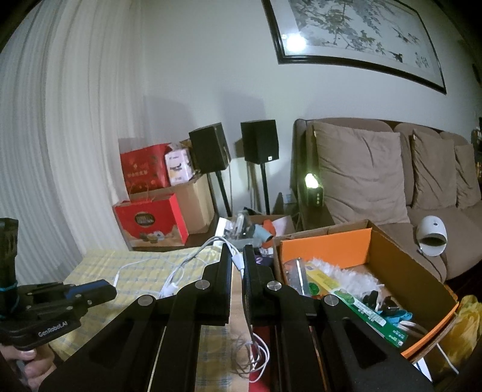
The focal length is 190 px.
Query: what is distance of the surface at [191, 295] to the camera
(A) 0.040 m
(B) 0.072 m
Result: B
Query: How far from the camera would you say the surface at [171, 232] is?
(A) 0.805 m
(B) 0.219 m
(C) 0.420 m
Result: A
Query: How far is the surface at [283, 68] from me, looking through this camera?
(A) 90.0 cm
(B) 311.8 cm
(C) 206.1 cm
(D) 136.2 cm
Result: A
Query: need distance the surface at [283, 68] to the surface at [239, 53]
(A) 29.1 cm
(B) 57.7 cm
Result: A
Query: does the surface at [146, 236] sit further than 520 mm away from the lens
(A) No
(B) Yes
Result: B
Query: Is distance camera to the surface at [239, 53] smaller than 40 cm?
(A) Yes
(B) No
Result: B
